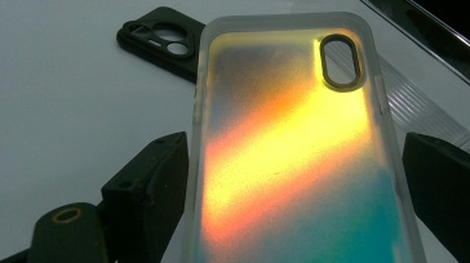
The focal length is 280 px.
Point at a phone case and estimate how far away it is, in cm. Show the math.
Pixel: (301, 233)
Edges: (191, 155), (399, 155)
Size in pixels = 399 - 191 = 208 px
True size ≈ 6.6 cm
Distance from the camera = focal length · true size / size in pixels = 280 · 6.6 / 208 = 8.9 cm
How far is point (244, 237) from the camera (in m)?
0.082
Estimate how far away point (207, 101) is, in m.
0.098
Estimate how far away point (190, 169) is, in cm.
9.0
